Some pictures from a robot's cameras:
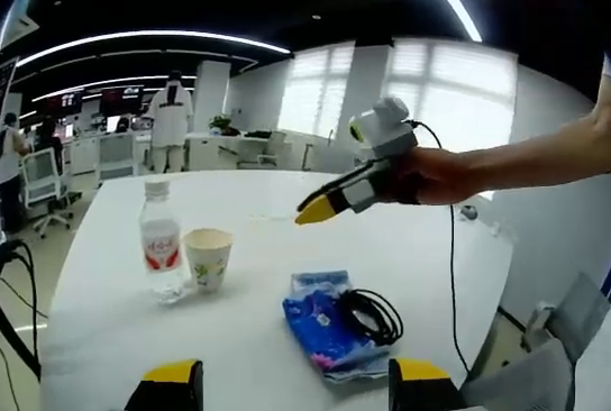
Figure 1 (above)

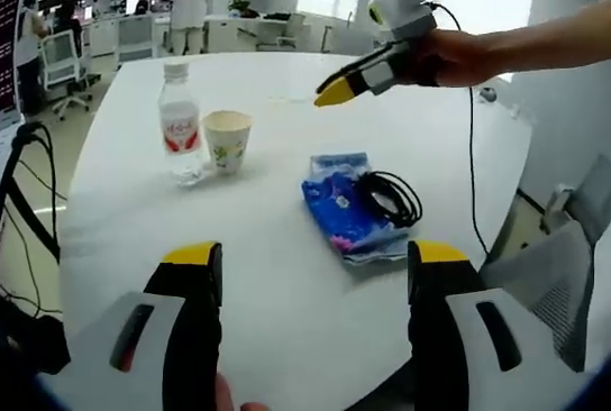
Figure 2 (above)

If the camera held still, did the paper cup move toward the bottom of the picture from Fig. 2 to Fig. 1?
Yes.
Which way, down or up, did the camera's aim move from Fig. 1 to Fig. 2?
Down.
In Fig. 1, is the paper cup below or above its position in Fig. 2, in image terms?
Below.
